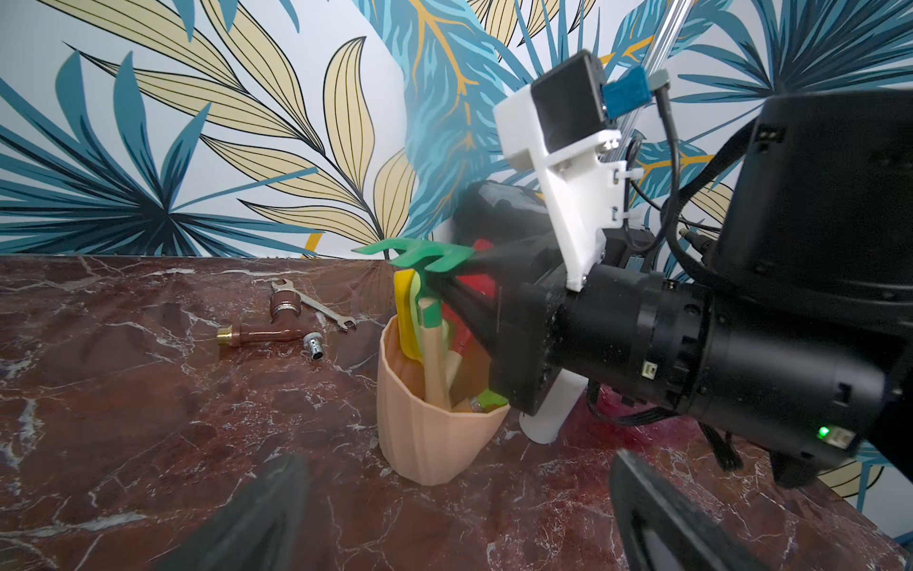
the metal wrench at column 313, row 303 forward separation from the gripper tips along the tool axis: 13.9 inches.
the peach ribbed pot at column 429, row 436 approach depth from the fingertips: 4.6 inches.
L/R of the peach ribbed pot at column 429, row 436 w.r.t. gripper: Left.
fingertip distance (the brown pipe fitting at column 267, row 335): 14.9 inches.
